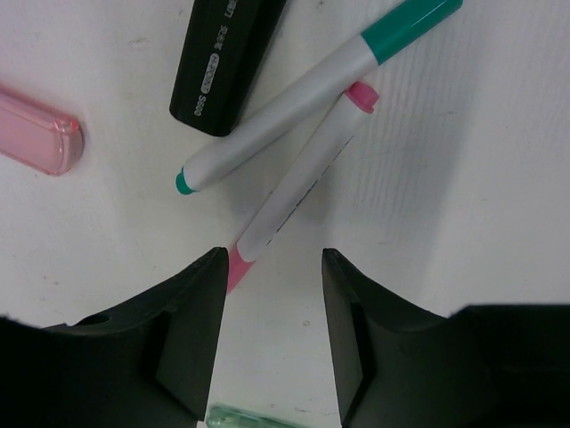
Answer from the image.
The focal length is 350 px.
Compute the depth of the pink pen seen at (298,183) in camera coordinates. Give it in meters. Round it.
0.15 m
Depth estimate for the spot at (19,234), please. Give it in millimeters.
177 mm
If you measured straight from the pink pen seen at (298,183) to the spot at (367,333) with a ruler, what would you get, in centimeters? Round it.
9 cm
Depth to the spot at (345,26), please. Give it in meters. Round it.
0.12 m
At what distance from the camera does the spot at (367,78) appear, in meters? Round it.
0.13 m
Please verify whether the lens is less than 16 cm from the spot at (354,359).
yes
